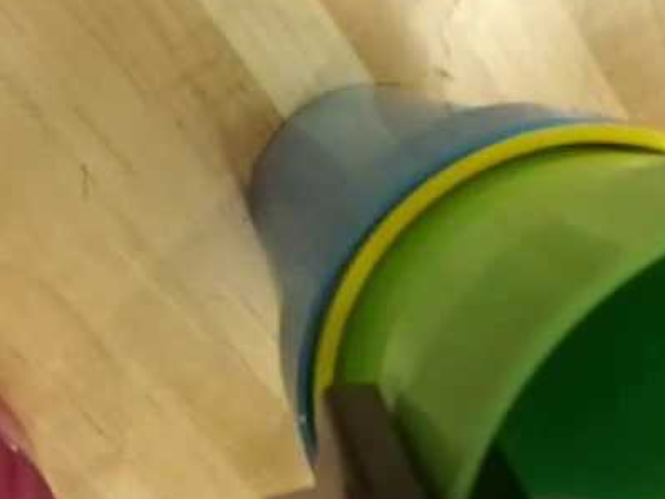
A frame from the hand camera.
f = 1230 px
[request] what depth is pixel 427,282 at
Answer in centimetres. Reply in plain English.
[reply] Relative to the camera, pixel 427,282 sits at a depth of 17.3 centimetres.
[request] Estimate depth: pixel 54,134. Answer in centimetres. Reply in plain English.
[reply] Pixel 54,134 is at a depth of 34.2 centimetres.
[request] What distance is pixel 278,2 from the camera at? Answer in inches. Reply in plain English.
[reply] From where the picture was taken, pixel 278,2 is about 13.3 inches away.
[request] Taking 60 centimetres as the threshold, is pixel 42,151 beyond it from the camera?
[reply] no
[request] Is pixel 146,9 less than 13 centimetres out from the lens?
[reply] no
